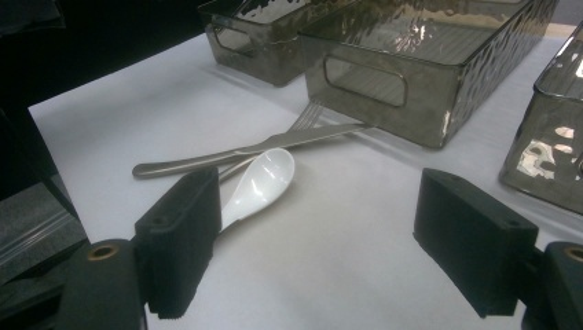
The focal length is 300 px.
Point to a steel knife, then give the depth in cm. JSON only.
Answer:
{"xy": [227, 157], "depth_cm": 27.6}

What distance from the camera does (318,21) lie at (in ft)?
0.968

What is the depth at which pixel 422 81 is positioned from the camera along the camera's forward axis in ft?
0.706

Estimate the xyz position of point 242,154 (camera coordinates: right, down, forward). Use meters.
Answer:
(-0.044, -0.010, 0.275)

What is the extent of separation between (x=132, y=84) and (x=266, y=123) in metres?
0.249

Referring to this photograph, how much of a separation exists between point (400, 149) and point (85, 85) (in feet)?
1.539

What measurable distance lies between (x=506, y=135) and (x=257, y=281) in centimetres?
23.3

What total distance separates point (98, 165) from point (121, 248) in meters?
0.295

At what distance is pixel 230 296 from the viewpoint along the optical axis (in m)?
0.188

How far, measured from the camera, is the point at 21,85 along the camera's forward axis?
40.28 inches

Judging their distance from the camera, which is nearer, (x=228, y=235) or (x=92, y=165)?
(x=228, y=235)

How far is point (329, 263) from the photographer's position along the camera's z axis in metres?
0.193

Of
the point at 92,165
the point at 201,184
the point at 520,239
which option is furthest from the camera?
the point at 92,165

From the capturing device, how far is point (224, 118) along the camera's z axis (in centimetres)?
33.5

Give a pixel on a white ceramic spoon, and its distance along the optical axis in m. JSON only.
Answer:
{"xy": [266, 179], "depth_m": 0.242}

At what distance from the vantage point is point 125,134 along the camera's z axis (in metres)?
0.343

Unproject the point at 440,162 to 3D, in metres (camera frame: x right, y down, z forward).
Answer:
(0.120, -0.002, 0.240)

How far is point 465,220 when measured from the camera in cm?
7.7

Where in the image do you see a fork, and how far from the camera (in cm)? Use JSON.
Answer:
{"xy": [310, 114], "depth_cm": 31.3}

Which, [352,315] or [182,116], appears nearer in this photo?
[352,315]
